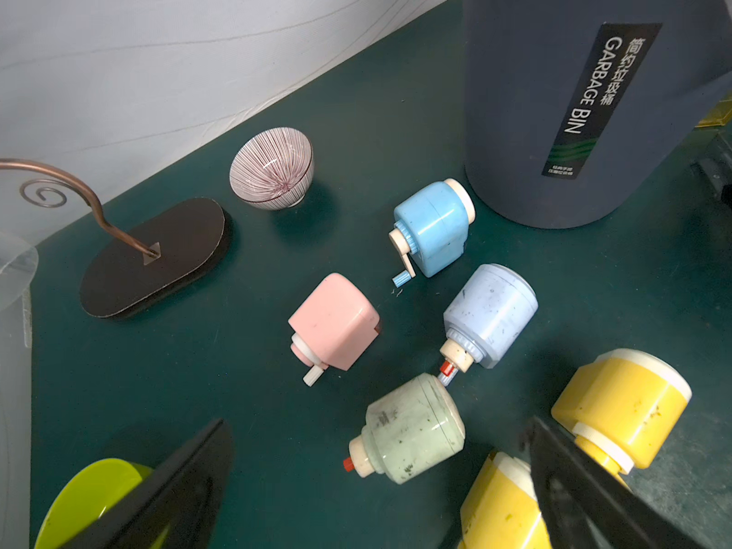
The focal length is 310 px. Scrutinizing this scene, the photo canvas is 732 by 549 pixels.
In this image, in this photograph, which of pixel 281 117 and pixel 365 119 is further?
pixel 281 117

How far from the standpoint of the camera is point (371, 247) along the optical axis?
14.79 inches

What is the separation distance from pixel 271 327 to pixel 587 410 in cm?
30.8

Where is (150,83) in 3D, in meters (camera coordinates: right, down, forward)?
(-0.291, -0.242, 0.421)

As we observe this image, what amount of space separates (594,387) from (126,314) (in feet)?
1.676

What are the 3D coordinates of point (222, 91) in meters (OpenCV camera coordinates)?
(-0.219, -0.263, 0.472)

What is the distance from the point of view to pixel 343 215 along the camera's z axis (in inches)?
15.87

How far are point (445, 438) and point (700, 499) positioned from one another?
0.686 feet

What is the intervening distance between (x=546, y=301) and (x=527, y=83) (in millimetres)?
195

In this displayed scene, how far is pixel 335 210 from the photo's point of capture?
0.408 metres

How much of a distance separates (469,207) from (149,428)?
409mm

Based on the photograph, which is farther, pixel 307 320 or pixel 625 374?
pixel 307 320

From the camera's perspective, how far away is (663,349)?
0.878 feet

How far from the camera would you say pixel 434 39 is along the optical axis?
48.9 cm

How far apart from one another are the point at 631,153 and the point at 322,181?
13.30 inches

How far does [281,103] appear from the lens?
515mm

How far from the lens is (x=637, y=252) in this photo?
30.1 cm

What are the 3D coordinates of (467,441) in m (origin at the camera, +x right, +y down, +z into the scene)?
(0.092, 0.141, 0.279)

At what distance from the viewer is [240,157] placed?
412mm

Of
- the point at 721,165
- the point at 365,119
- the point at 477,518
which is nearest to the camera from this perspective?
the point at 477,518

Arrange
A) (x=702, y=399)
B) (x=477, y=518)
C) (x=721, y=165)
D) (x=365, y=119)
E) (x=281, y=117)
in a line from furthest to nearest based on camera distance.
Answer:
(x=281, y=117), (x=365, y=119), (x=721, y=165), (x=702, y=399), (x=477, y=518)

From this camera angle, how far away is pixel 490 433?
277mm

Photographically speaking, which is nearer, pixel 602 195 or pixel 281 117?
pixel 602 195
